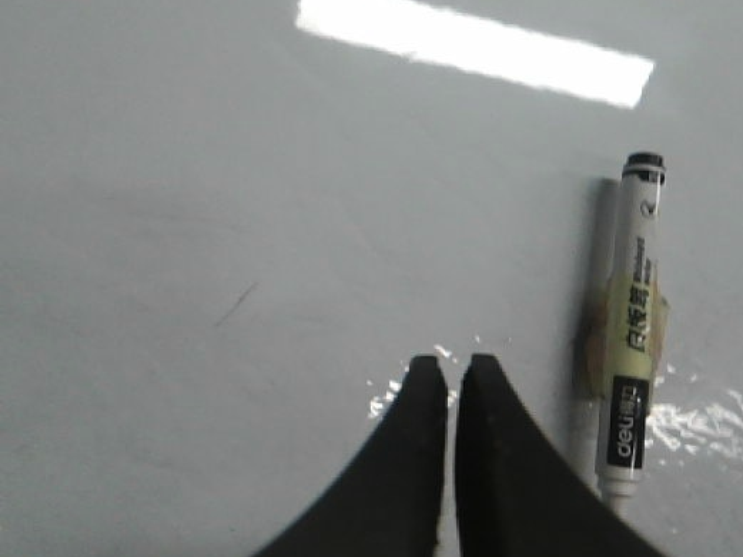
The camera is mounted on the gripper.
**Teleop check — nudging the hand 21 cm forward, would it still be short of the board at pixel x=214, y=178? Return JSON.**
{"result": false}

**Need the left-right offset of the short thin dark scratch at pixel x=236, y=306 wrt the fingertips. Report lengths in cm. Return JSON. Use signs: + is right.**
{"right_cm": -6.4}

**What move in the plane at right angles to the fingers makes the tool tip face the board at pixel x=214, y=178 head-on, in cm? Return JSON. Use signs: + is right and up.**
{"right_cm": -7.1, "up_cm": 0.5}

**How much further along its pointing direction must the tool tip go to reach the level of the short thin dark scratch at pixel x=236, y=306, in cm? Return JSON.**
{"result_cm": 8.9}

**How far forward must the end effector still travel before its fingertips come level with the marker at pixel x=626, y=328, in cm? Return JSON.**
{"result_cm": 11.2}

**Which side of the fingers is the marker at pixel x=626, y=328 on, and how far over, in cm? Return JSON. Use signs: + is right.**
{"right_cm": 6.0}

